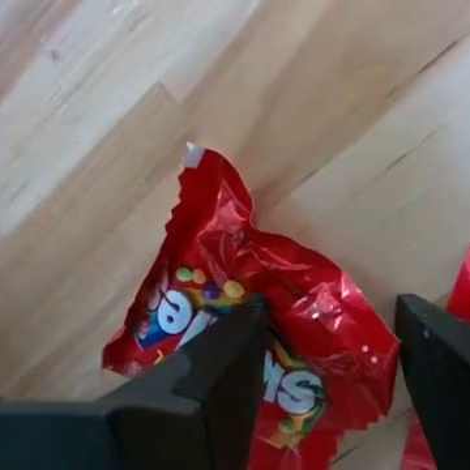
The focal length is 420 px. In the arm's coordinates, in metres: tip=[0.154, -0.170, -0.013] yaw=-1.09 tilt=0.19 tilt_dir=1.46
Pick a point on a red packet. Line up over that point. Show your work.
Red packet: pixel (311, 313)
Spot straight below the gripper: (334, 312)
Offset right in the picture ≈ -0.004 m
Offset up in the picture ≈ 0.005 m
Picture right, in the arm's axes = (cos(yaw), sin(yaw)) = (cos(-1.09), sin(-1.09)) = (0.462, -0.887)
Picture up, in the arm's axes = (-sin(yaw), cos(yaw)) = (0.887, 0.462)
Move = offset right · picture right + offset up · picture up = -0.004 · (0.462, -0.887) + 0.005 · (0.887, 0.462) = (0.003, 0.006) m
Target = tip + move = (0.154, -0.170) + (0.003, 0.006) = (0.157, -0.164) m
Length of the move = √(0.003² + 0.006²) = 0.007 m
Lined up before the move (within 0.02 m)? 0.007 < 0.02, so yes
